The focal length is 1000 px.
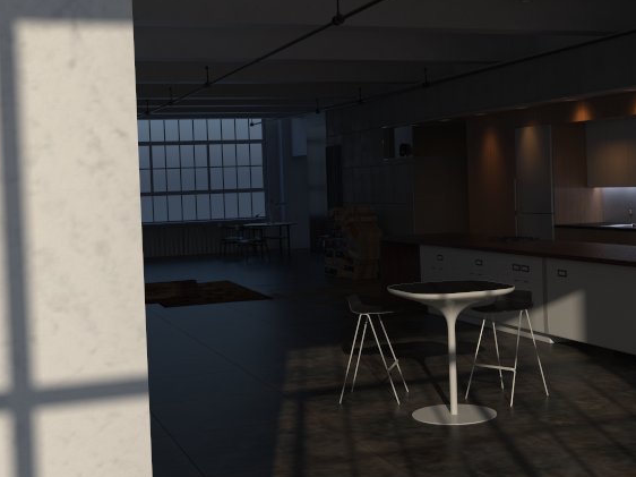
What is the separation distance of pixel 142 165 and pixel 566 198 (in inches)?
588

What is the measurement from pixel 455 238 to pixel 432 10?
122 inches

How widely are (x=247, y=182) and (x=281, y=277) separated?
28.4 ft

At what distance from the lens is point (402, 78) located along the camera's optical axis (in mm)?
17481

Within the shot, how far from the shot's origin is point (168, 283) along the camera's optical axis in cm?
1818

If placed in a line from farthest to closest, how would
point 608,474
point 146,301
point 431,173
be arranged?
point 431,173 → point 146,301 → point 608,474

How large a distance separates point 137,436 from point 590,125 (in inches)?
510

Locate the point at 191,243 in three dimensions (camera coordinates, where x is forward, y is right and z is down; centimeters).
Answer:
(2654, -331, 11)

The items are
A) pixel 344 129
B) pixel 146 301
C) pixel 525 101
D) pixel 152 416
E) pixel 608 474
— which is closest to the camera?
pixel 608 474

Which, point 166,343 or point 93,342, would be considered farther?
point 166,343

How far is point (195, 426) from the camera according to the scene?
7.39 m

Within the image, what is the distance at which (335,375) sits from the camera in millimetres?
9087

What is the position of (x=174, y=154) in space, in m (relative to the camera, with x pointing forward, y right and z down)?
(26.64, -3.78, -2.22)

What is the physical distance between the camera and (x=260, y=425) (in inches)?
289

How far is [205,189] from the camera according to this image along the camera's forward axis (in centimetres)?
2694

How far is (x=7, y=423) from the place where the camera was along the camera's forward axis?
164 cm

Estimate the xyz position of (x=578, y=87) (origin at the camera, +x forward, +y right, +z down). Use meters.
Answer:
(12.26, 3.23, -1.87)

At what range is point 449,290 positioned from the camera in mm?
7085

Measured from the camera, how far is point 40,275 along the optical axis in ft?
5.39

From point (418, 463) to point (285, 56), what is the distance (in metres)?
8.63

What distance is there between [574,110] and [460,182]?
435 cm

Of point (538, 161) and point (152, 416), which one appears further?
point (538, 161)
